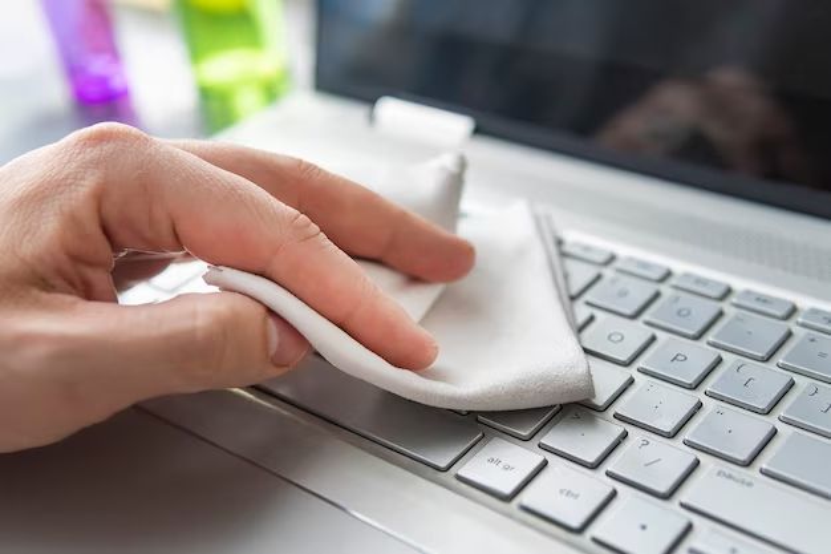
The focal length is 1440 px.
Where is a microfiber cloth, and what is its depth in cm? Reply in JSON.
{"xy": [465, 314], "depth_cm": 34.6}
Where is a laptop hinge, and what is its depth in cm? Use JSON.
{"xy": [421, 122], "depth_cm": 44.6}
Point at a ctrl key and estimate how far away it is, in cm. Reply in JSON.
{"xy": [566, 497], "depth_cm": 29.6}
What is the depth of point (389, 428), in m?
0.316
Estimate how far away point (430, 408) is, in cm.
32.0
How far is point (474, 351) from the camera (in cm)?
33.2
